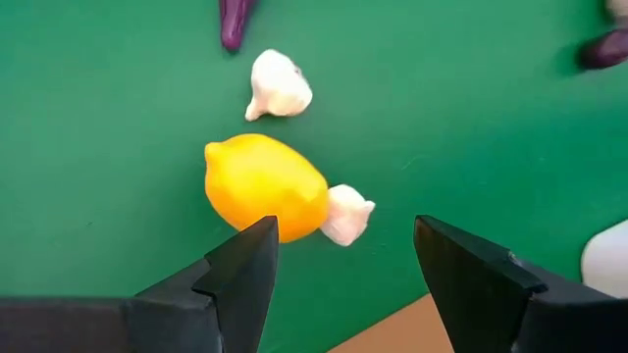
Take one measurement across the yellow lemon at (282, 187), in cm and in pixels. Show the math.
Real span: about 6.2 cm
Endpoints: (204, 187), (328, 187)
Span in the image = 328 - 204 = 124 px
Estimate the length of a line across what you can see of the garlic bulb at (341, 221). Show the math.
Real span: about 3.4 cm
Endpoints: (333, 242), (355, 190)
Span in the image = sqrt((355 - 333)^2 + (242 - 190)^2) = 56 px
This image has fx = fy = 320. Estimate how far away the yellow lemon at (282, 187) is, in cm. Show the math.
Depth = focal length * real span / span in the image = 320 * 6.2 / 124 = 16.0 cm
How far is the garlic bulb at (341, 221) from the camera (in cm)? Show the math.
Depth = focal length * real span / span in the image = 320 * 3.4 / 56 = 19.4 cm
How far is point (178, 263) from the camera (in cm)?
18.6
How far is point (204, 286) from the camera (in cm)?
6.0
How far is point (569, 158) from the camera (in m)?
0.249
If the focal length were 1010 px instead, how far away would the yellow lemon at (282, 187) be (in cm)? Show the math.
Depth = focal length * real span / span in the image = 1010 * 6.2 / 124 = 50.5 cm
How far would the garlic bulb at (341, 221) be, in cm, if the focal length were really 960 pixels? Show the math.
Depth = focal length * real span / span in the image = 960 * 3.4 / 56 = 58.3 cm
